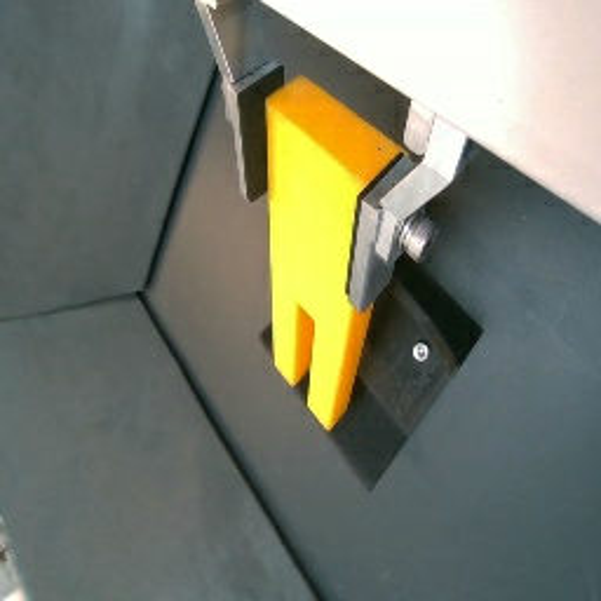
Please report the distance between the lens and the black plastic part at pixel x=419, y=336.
about 25.1 cm
